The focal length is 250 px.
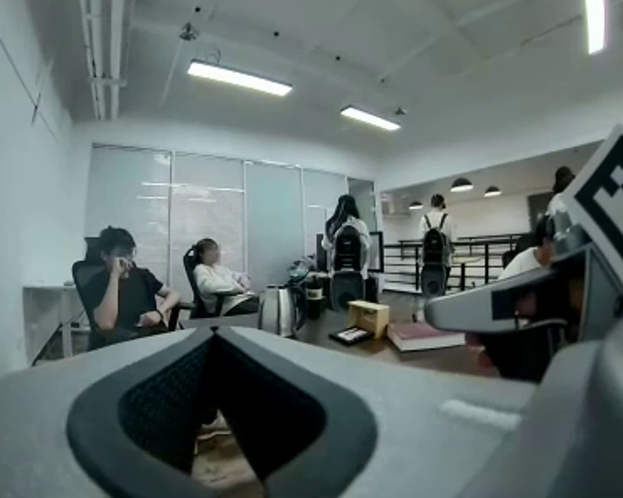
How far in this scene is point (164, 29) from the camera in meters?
1.766

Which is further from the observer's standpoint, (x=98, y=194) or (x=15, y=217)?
(x=98, y=194)

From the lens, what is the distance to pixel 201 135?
3.098 metres

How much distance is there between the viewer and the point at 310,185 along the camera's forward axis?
4.444 m

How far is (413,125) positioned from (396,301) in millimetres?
3298

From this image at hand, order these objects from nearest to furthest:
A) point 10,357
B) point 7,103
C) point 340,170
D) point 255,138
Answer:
1. point 7,103
2. point 10,357
3. point 255,138
4. point 340,170

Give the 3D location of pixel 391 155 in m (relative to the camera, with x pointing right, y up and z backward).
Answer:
(1.808, 1.942, -5.530)

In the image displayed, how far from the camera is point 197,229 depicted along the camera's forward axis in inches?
123.79

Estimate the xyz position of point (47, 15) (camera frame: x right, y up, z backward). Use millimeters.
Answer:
(-1748, 1700, -679)

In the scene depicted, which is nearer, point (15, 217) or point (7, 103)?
point (7, 103)

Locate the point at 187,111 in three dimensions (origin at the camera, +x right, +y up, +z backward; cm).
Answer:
(-163.5, 193.6, -293.4)

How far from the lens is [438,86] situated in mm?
4271

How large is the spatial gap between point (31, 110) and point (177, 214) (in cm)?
214.7

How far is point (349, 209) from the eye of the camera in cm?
268.4

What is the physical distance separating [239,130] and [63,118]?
249.4 cm

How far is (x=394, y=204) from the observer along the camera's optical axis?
19.808ft

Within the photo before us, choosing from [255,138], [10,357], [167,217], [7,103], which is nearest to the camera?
[7,103]

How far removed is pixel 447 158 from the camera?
456.1cm

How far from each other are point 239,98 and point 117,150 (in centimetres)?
210.4

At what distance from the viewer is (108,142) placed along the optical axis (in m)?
2.241

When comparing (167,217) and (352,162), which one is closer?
(167,217)

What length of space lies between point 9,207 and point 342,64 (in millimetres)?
4484

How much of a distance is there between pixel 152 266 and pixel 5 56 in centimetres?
267.7
